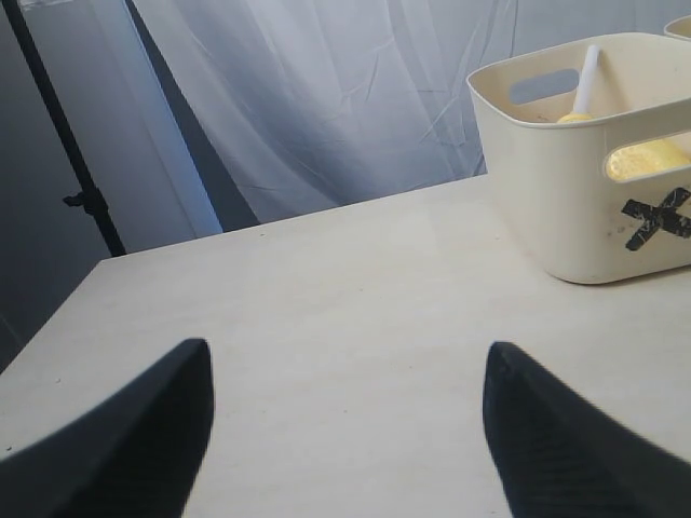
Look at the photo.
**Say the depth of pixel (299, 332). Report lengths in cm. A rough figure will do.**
48cm

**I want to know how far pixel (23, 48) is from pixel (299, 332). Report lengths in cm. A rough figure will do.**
60cm

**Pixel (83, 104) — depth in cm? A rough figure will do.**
100cm

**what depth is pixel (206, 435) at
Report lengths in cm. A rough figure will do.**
11cm

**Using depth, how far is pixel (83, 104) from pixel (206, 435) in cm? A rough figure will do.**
104cm

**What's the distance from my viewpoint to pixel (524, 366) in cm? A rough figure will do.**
10cm

